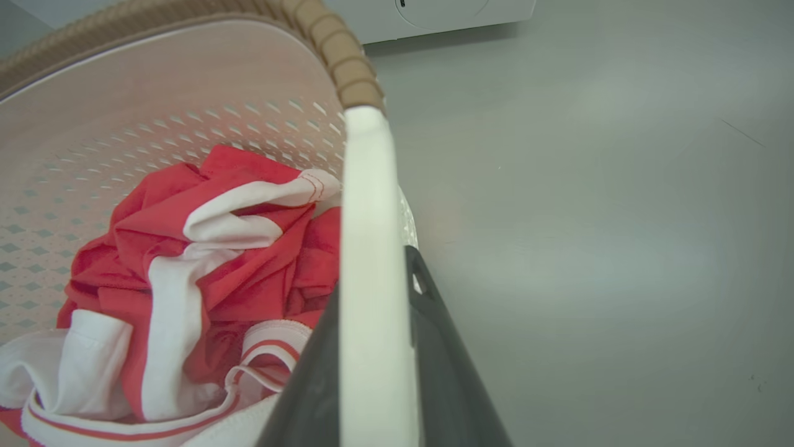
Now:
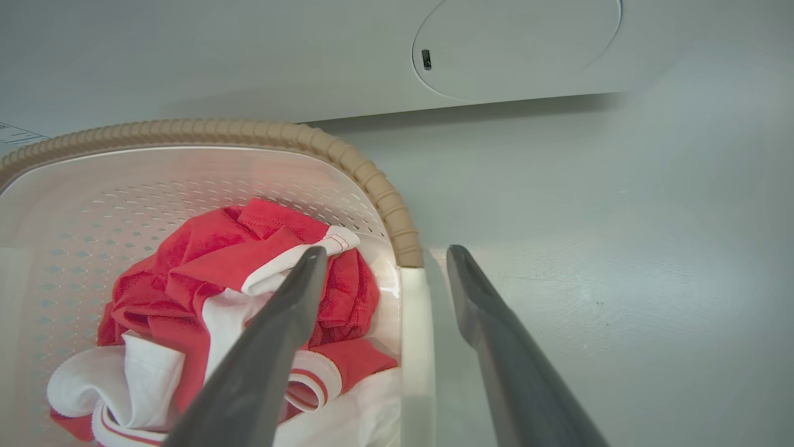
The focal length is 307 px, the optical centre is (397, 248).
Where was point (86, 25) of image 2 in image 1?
out of view
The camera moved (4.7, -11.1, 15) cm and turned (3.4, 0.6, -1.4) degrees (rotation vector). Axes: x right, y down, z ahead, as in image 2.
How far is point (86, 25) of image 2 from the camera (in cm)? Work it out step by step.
Same point in image 1: out of view, so can't triangulate
Estimated depth ≈ 22.9 cm
